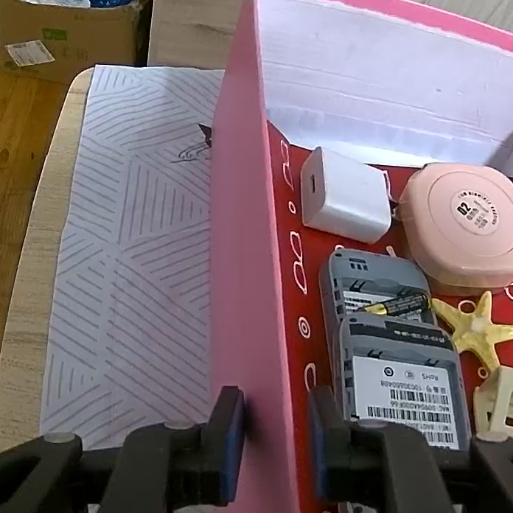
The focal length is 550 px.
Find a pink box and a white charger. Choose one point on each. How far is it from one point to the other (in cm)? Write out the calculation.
Pink box: at (374, 77), depth ≈ 29.2 cm
White charger: at (345, 194), depth ≈ 27.5 cm
Offset in the image plane ≈ 7.2 cm
Depth offset = 29.2 − 27.5 = 1.7 cm
Distance = √(offset in the image plane² + depth offset²) = √(7.2² + 1.7²) = 7.4 cm
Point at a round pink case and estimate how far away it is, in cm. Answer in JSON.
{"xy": [464, 217], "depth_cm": 28.5}
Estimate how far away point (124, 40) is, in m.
1.151
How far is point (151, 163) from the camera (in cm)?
29.9
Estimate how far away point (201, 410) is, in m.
0.235
